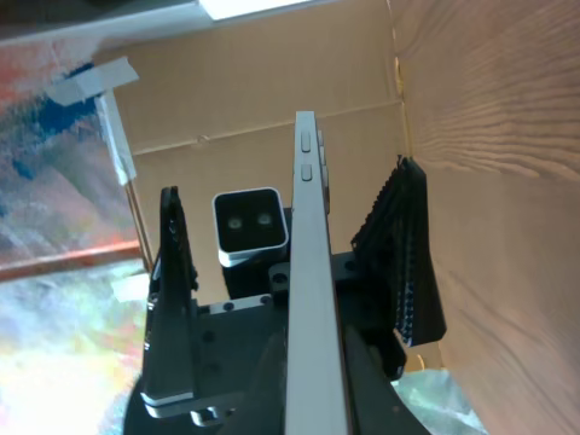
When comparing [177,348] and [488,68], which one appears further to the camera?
[488,68]

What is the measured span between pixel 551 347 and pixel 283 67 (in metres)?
0.660

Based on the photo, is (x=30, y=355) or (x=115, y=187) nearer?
(x=115, y=187)

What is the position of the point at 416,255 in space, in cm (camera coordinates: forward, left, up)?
(15.1, -4.9, -1.5)

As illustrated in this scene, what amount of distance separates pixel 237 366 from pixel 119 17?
2.812 feet

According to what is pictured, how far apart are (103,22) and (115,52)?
64 mm

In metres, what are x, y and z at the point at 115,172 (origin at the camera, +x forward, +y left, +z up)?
(0.856, 0.375, 0.098)

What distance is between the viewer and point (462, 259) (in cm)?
60.7

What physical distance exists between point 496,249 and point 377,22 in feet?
1.718

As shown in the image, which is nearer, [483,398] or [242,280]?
[242,280]

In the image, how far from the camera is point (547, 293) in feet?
1.231

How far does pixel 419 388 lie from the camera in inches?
35.84

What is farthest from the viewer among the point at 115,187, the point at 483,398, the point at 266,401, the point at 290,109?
the point at 115,187

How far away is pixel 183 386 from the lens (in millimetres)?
150

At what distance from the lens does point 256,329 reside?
188mm

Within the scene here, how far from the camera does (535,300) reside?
0.402 m

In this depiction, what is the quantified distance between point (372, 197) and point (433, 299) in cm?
67.4

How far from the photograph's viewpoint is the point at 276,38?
2.587ft

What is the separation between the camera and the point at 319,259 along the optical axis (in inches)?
3.73

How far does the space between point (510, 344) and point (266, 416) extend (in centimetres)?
52.2

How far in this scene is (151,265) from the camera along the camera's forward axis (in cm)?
88.2

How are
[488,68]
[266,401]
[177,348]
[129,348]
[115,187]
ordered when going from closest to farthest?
[266,401] < [177,348] < [488,68] < [115,187] < [129,348]

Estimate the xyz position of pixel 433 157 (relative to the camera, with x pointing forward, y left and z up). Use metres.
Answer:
(0.662, -0.246, 0.102)
